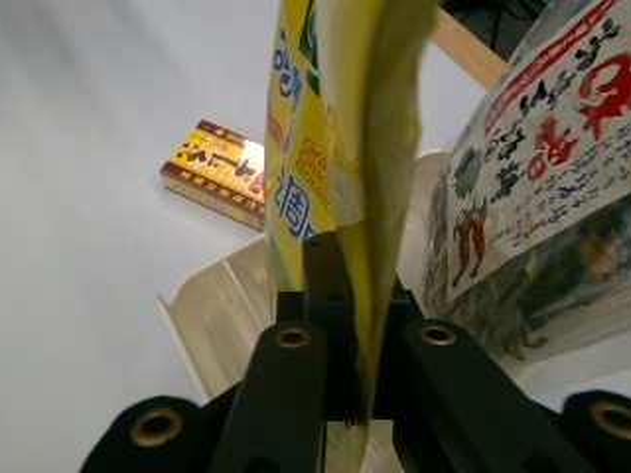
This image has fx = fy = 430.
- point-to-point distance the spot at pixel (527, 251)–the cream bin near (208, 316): 19 cm
